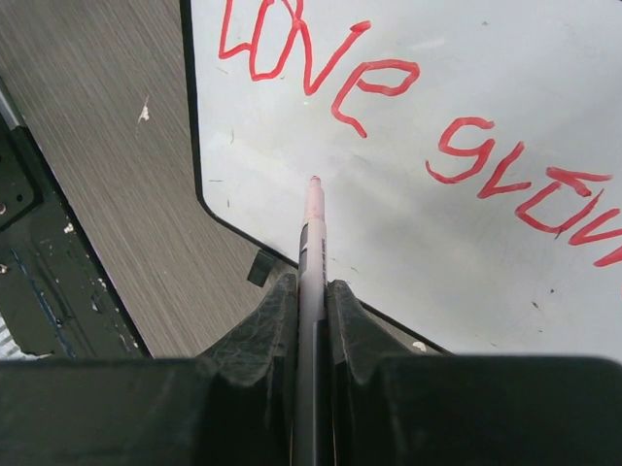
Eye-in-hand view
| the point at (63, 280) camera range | 36 centimeters |
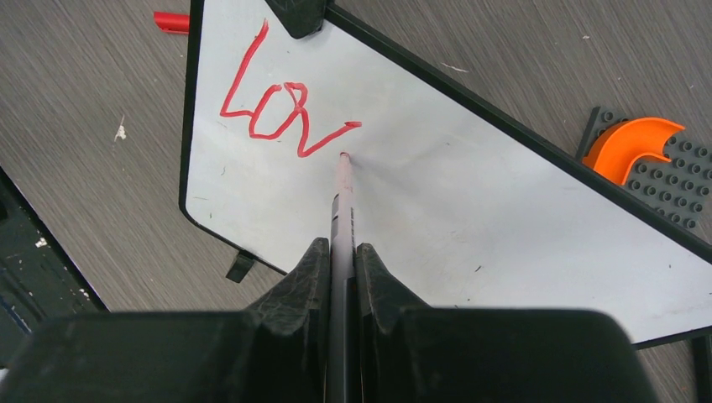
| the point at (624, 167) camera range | 31 centimeters |
